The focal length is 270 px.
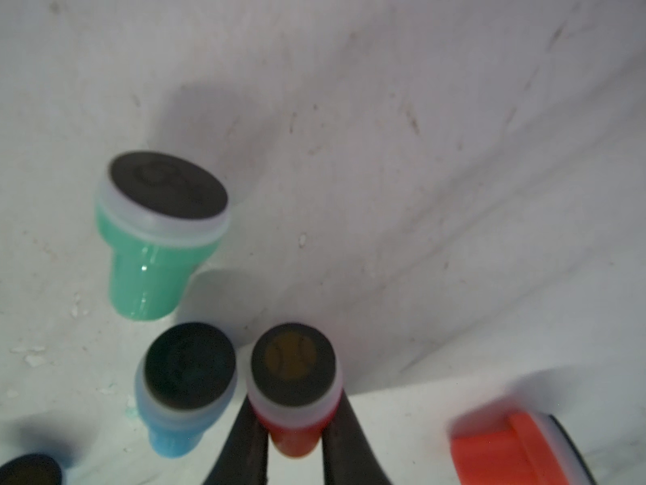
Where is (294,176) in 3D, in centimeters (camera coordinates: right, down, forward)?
(-0.8, -1.7, 7.2)

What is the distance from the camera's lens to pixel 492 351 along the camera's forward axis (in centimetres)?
10.2

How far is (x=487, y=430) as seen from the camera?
11.6 cm

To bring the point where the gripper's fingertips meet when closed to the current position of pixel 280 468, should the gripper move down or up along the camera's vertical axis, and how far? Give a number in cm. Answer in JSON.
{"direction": "down", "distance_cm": 3.8}

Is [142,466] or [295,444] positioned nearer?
[295,444]

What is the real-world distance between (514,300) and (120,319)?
126 millimetres

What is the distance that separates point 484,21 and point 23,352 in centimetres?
15.8

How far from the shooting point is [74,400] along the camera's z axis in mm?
89

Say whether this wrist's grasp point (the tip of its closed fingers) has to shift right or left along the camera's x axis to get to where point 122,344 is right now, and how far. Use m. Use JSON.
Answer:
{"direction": "left", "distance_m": 0.056}

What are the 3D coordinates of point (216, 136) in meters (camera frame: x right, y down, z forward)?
(-0.027, -0.025, 0.065)

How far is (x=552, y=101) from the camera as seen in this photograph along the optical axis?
0.074 m

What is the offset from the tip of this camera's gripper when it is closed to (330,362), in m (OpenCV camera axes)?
(0.012, -0.016, -0.015)

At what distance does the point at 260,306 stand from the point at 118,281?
39 mm

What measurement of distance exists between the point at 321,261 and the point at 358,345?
0.033m

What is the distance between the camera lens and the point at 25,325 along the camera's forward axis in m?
0.076

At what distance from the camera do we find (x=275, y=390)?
0.243ft

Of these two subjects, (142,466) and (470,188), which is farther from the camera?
(142,466)

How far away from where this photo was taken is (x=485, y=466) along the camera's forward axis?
10.1 centimetres

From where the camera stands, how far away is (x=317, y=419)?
0.239 ft

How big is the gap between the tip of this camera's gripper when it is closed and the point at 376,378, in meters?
0.029

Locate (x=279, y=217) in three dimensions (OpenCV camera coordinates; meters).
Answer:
(-0.013, -0.007, 0.075)

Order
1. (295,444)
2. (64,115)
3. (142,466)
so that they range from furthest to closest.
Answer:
(142,466)
(295,444)
(64,115)

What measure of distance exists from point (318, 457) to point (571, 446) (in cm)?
8.3

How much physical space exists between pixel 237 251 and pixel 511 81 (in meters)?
0.081

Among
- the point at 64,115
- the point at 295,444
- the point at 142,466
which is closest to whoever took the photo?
the point at 64,115

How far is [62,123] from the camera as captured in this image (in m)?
0.059
